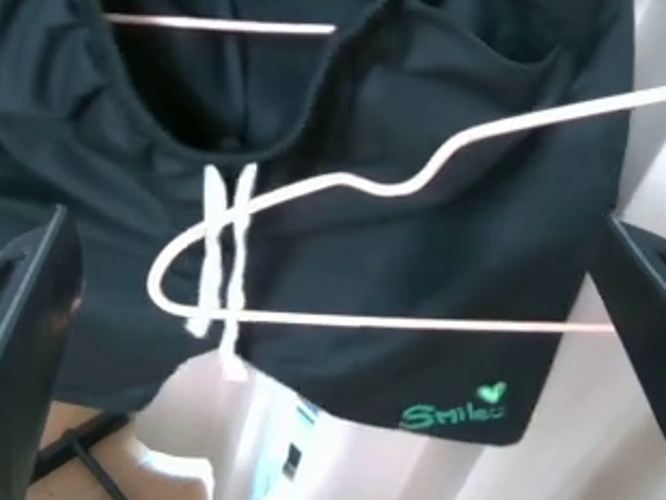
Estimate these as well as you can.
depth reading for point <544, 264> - 49.3 cm.
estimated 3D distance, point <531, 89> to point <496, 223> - 9.7 cm.
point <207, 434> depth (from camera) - 122.6 cm.
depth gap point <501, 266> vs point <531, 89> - 6.5 cm.
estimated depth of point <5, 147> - 38.8 cm.
